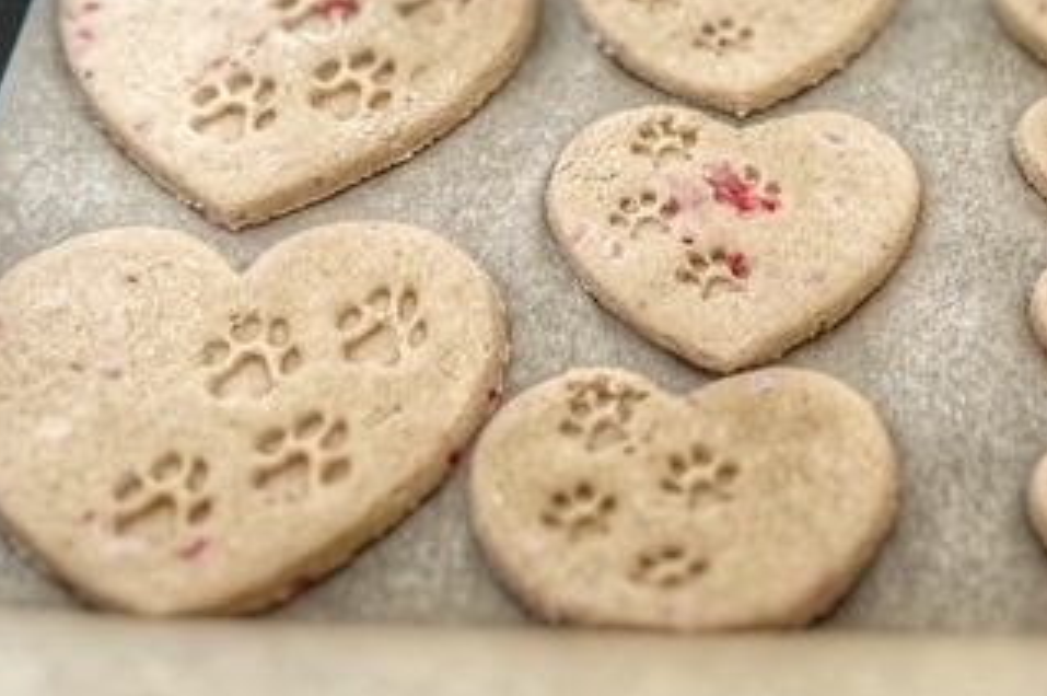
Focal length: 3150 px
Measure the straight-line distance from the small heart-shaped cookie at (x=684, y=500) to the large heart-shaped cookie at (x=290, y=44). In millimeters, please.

115 millimetres.

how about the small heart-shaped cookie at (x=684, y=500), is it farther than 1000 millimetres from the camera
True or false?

False.

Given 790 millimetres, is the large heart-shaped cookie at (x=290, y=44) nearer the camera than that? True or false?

True.

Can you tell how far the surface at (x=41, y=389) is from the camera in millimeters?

479 millimetres.

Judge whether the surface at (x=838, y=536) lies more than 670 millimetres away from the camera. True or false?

False.

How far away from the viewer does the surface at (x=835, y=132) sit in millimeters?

510 millimetres.

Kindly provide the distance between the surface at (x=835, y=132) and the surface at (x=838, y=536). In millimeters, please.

79 millimetres.

